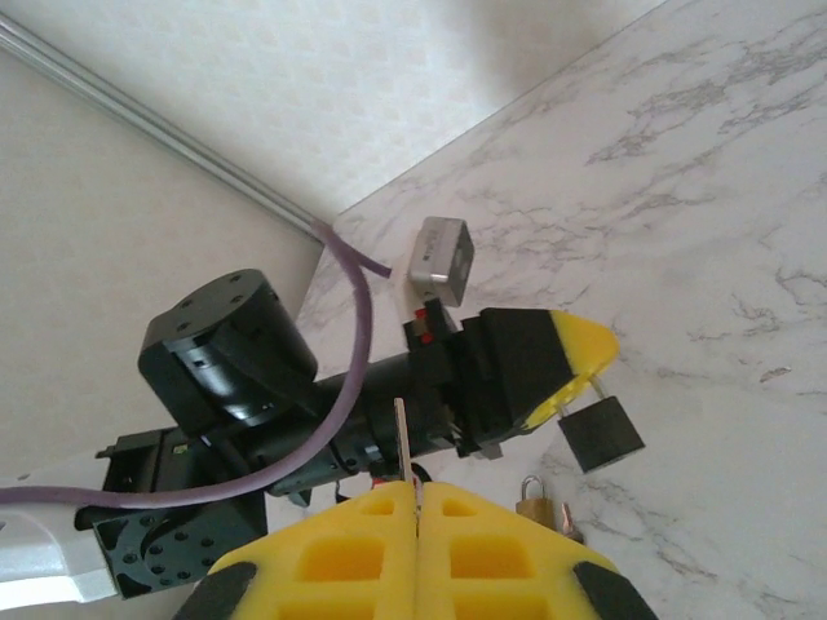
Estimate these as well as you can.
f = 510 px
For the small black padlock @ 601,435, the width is 3.0 centimetres.
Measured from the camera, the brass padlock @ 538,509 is 32.1 centimetres away.
